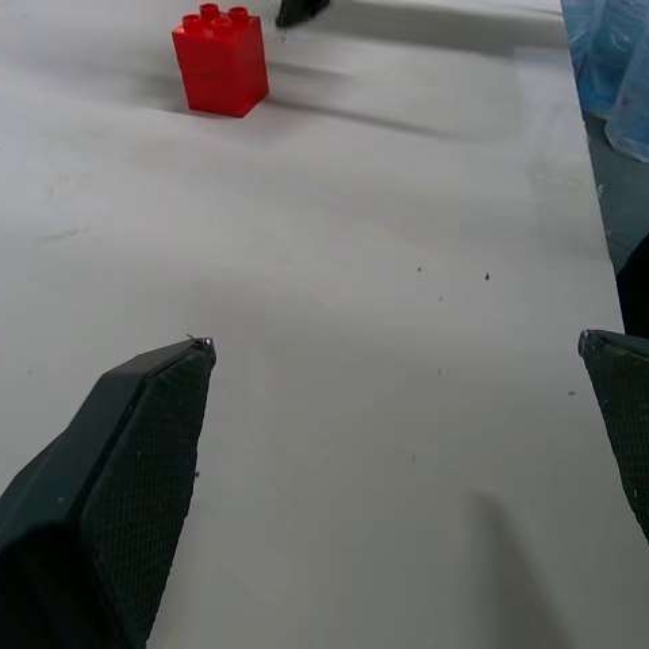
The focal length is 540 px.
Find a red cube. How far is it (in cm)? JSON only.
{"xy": [218, 46], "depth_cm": 23.4}
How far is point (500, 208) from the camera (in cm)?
20.8
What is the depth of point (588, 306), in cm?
17.2
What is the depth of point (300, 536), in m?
0.121
